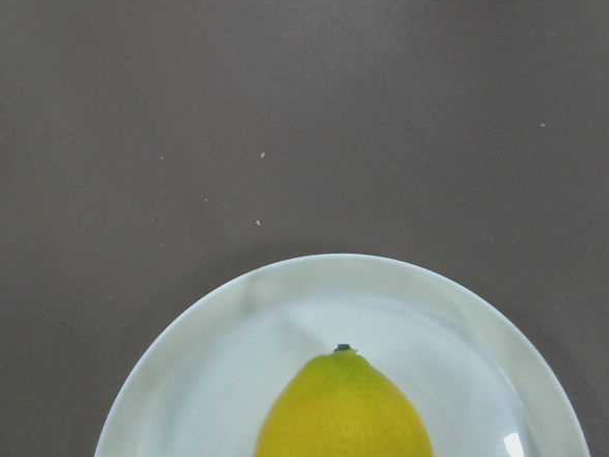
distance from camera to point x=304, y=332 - 19.5 centimetres
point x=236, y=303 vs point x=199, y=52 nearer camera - point x=236, y=303
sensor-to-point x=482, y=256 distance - 20.8 centimetres
